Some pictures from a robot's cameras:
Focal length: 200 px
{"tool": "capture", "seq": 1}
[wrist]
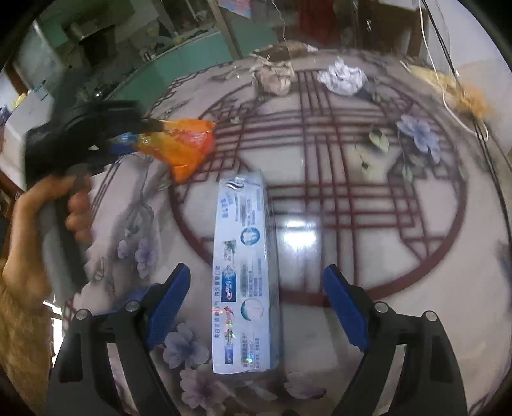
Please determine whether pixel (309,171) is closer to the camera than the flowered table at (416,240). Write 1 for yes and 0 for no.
0
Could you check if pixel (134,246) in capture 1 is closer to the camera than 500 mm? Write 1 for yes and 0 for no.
1
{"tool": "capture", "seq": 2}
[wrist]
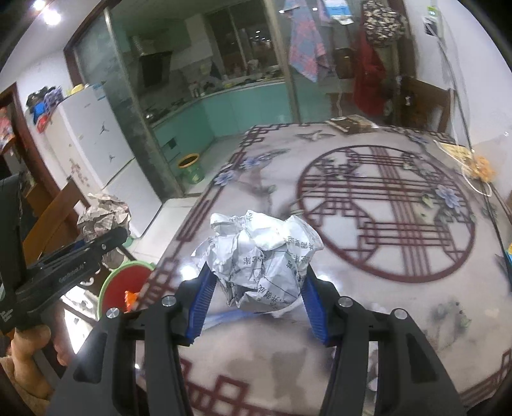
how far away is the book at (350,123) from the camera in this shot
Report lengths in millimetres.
551
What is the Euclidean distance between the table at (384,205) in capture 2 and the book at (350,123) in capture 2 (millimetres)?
375
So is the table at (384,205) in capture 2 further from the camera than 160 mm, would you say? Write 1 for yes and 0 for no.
1
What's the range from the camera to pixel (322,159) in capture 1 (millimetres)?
205
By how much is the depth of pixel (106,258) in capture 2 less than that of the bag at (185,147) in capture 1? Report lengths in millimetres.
73
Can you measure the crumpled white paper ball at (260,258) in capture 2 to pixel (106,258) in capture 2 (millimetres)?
175
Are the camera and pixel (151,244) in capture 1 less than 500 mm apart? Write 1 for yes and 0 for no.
1
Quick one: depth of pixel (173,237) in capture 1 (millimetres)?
210
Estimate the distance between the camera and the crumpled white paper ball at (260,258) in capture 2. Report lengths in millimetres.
103
